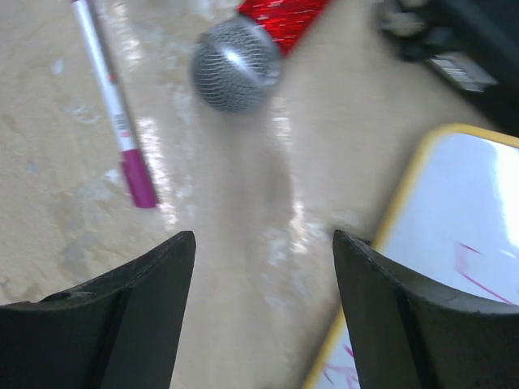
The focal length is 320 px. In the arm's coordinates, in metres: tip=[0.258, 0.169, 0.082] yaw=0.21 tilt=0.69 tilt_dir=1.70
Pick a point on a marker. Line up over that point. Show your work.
Marker: at (135, 173)
Spot straight below the gripper: (257, 202)
Gap right in the picture ~ -0.083 m
Gap up in the picture ~ 0.022 m
Picture right, in the arm's axes = (cos(yaw), sin(yaw)) = (cos(0.21), sin(0.21)) = (0.978, 0.208)
Picture up, in the arm's axes = (-sin(yaw), cos(yaw)) = (-0.208, 0.978)
Move = gap right * picture right + gap up * picture up = -0.083 * (0.978, 0.208) + 0.022 * (-0.208, 0.978) = (-0.086, 0.004) m
Target = tip + move = (0.258, 0.169) + (-0.086, 0.004) = (0.172, 0.173) m
Length of the move = sqrt((-0.086)**2 + 0.004**2) = 0.086 m
Lined up before moving (within 0.02 m)? 0.086 >= 0.02, so no
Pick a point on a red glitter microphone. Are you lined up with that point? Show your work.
Red glitter microphone: at (238, 56)
Spot straight below the gripper: (257, 202)
Gap right in the picture ~ -0.011 m
Gap up in the picture ~ 0.087 m
Picture right, in the arm's axes = (cos(yaw), sin(yaw)) = (cos(0.21), sin(0.21)) = (0.978, 0.208)
Picture up, in the arm's axes = (-sin(yaw), cos(yaw)) = (-0.208, 0.978)
Move = gap right * picture right + gap up * picture up = -0.011 * (0.978, 0.208) + 0.087 * (-0.208, 0.978) = (-0.029, 0.083) m
Target = tip + move = (0.258, 0.169) + (-0.029, 0.083) = (0.229, 0.252) m
Length of the move = sqrt((-0.029)**2 + 0.083**2) = 0.088 m
Lined up (within 0.02 m)? 0.088 >= 0.02, so no
